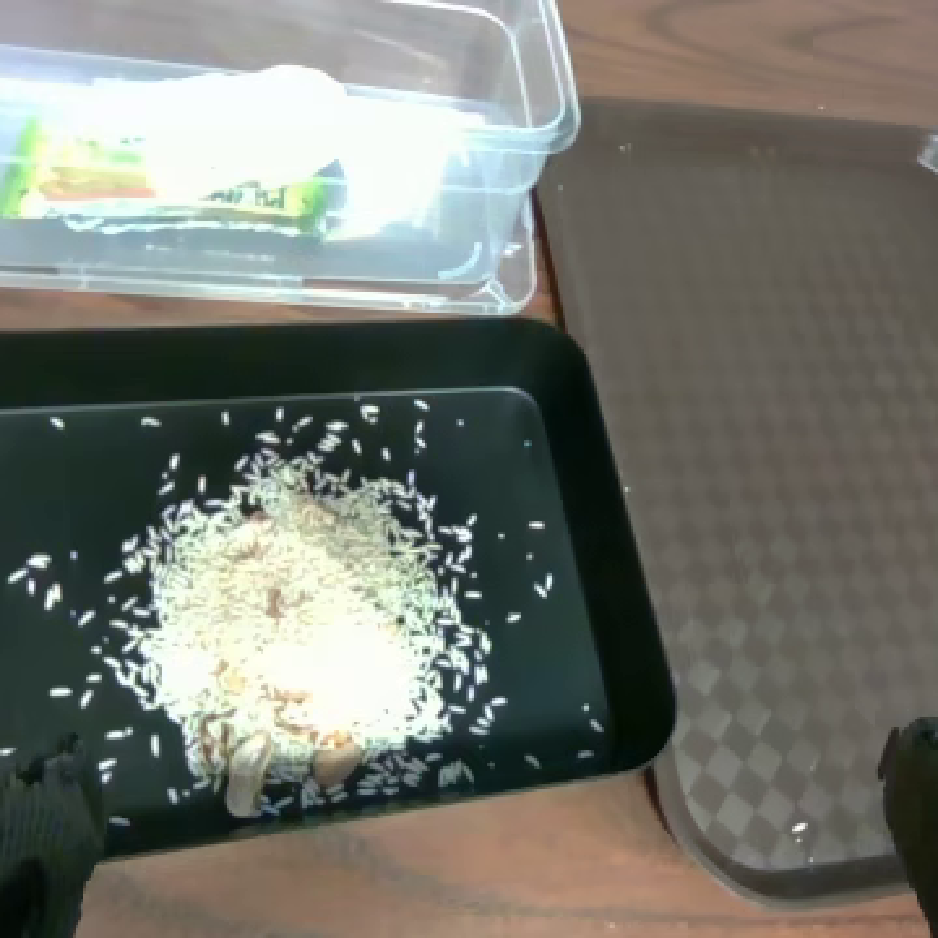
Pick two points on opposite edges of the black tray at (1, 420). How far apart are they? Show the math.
Physical size ≈ 18.7 cm
Edge pixels: (218, 330), (231, 836)
Size in the image = √((231 − 218)² + (836 − 330)²) = 506 px
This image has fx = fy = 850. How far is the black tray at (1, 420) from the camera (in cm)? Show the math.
Distance = focal length × physical size / size in the image = 850 × 18.7 / 506 = 31.4 cm
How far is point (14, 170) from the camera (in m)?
0.318
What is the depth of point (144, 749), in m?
0.289
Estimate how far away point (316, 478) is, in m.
0.347
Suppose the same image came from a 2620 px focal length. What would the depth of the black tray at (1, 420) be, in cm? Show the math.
Distance = focal length × physical size / size in the image = 2620 × 18.7 / 506 = 96.8 cm
